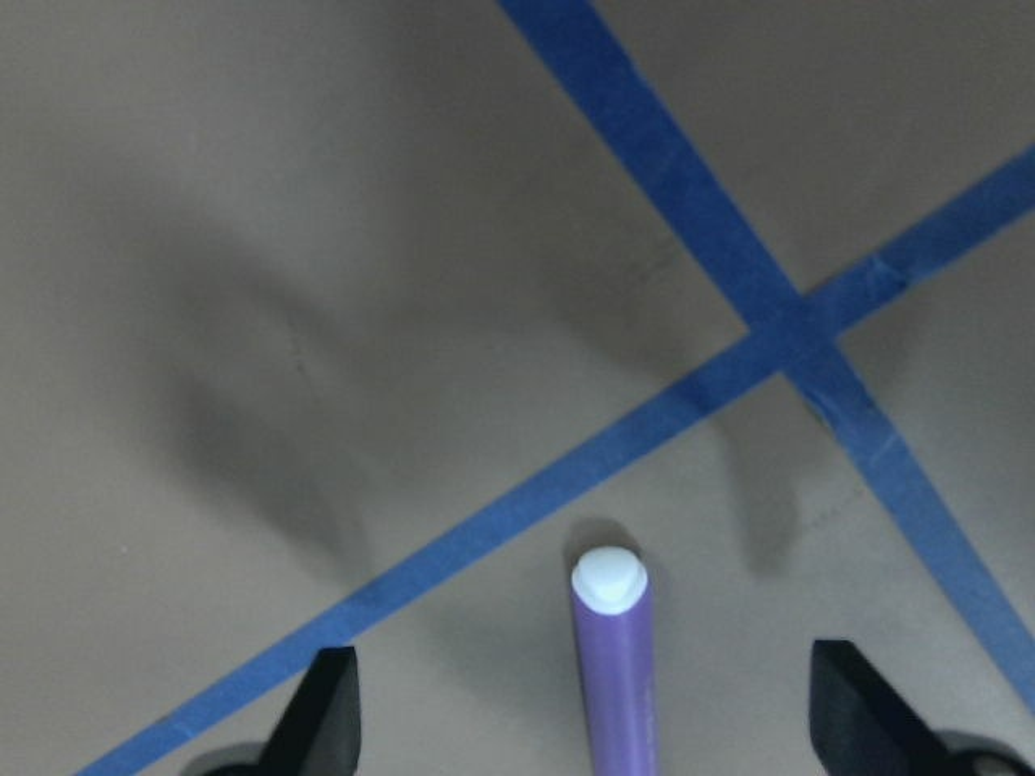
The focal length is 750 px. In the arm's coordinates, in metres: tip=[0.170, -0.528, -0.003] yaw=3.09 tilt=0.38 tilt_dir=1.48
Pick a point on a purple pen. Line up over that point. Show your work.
Purple pen: pixel (608, 577)
Going straight down, the gripper lands at: (580, 659)
Offset right in the image ≈ 0.006 m
Offset up in the image ≈ 0.023 m
Image right, in the arm's axes = (cos(yaw), sin(yaw)) = (cos(3.09), sin(3.09)) = (-0.999, 0.052)
Image up, in the arm's axes = (-sin(yaw), cos(yaw)) = (-0.052, -0.999)
Move = offset right * image right + offset up * image up = 0.006 * (-0.999, 0.052) + 0.023 * (-0.052, -0.999) = (-0.007, -0.023) m
Target = tip + move = (0.170, -0.528) + (-0.007, -0.023) = (0.163, -0.551) m
Length of the move = sqrt((-0.007)^2 + (-0.023)^2) = 0.024 m
Already lined up (within 0.02 m)? 0.024 >= 0.02, so no
